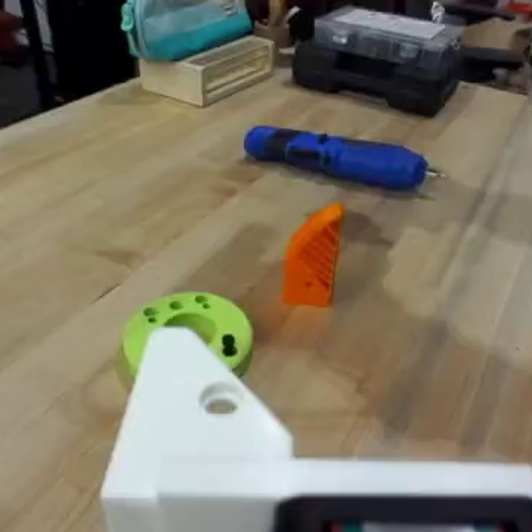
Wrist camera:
How wide does the hand have to open to take the blue screwdriver?
=> Roughly 44 mm.
Looking at this picture, how long is the blue screwdriver?
=> 230 mm end to end.
